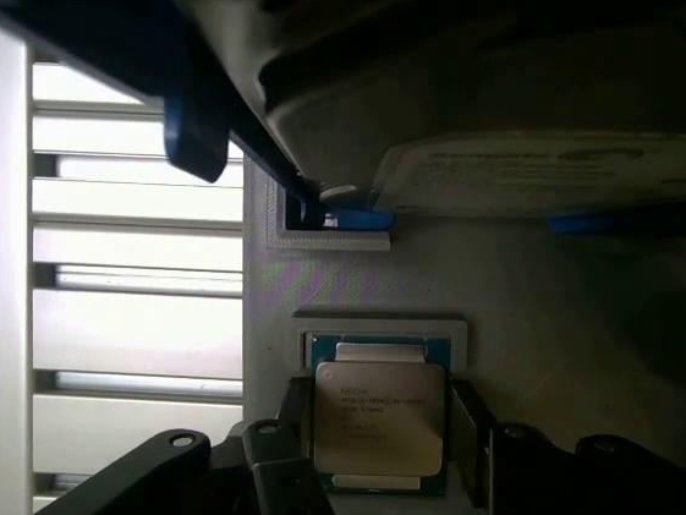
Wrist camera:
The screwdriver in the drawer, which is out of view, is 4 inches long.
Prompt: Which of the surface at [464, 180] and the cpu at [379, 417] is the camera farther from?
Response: the cpu at [379, 417]

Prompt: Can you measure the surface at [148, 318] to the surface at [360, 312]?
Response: 0.077 m

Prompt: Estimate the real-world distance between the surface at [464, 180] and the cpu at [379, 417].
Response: 0.102 m

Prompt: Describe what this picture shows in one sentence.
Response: A close-up from a gripper camera shows black fingers on either side of a square processor chip on a grey surface, with blue and grey parts above and pale slats on the left.

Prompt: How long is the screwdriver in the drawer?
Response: 4 inches

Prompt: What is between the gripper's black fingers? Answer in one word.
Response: CPU

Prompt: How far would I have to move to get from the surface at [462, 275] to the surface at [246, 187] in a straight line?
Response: 0.080 m

